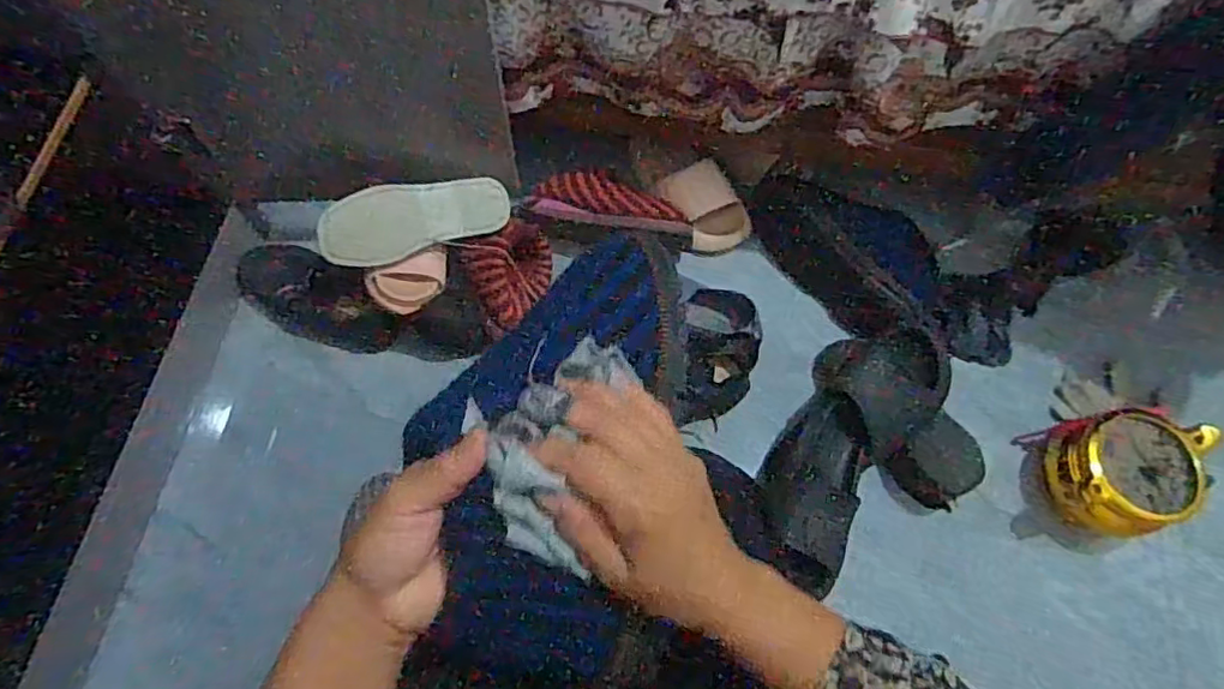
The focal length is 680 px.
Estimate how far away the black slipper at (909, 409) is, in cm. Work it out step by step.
Edge pixels: (846, 339), (967, 494)
Real size across the line of sight ≈ 24.5 cm
Size in pixels = √((967 - 846)² + (494 - 339)²) = 197 px
Depth = focal length · real size / size in pixels = 680 · 24.5 / 197 = 84.6 cm
